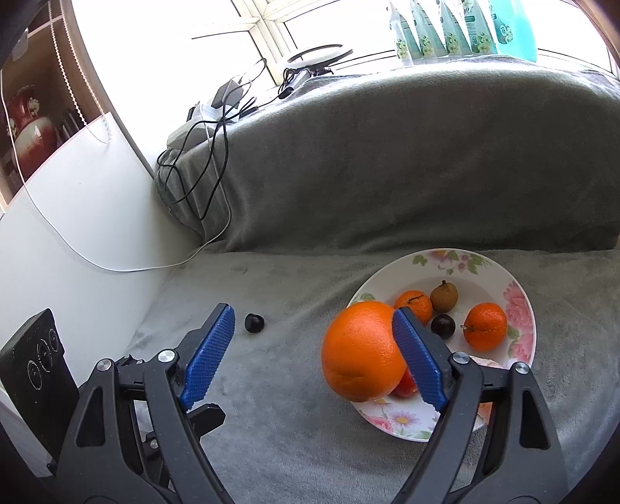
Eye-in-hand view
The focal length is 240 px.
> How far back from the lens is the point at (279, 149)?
26.6 cm, roughly.
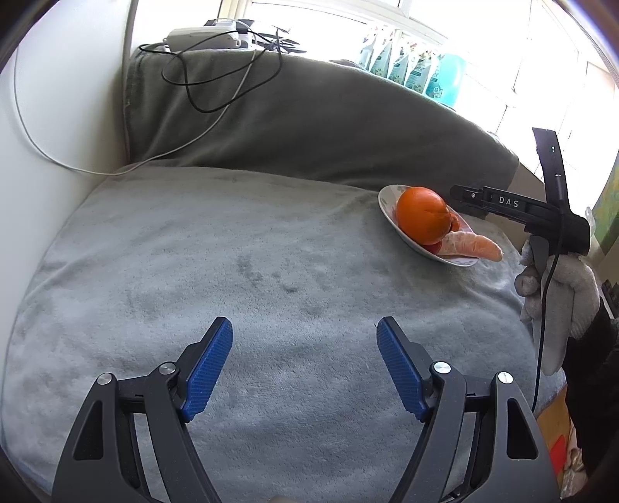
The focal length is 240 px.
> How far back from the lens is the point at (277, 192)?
32.0 cm, roughly.
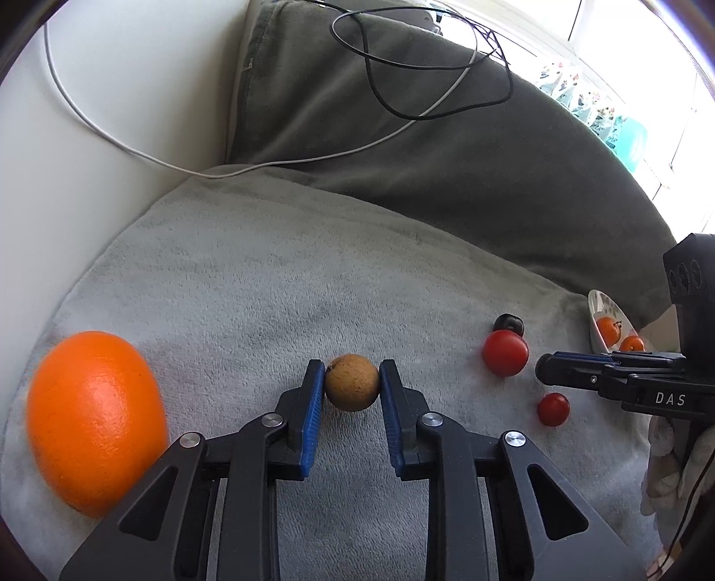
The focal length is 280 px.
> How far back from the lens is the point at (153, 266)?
14.4 cm, roughly.
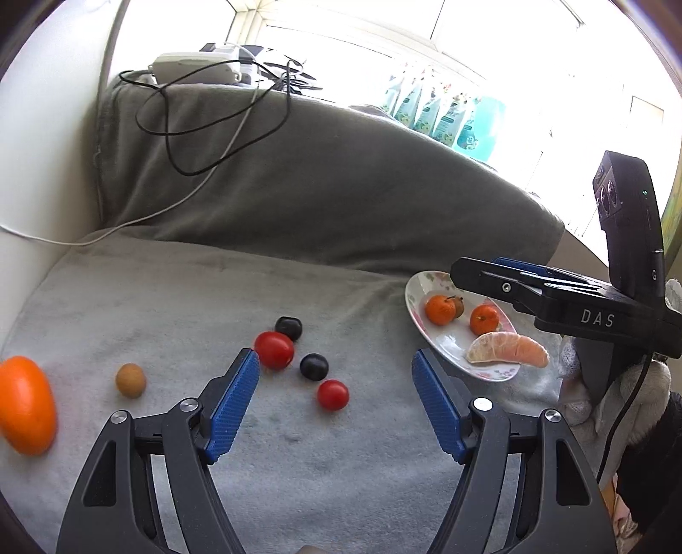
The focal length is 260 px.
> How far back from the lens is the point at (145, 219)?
28.4 cm, roughly.
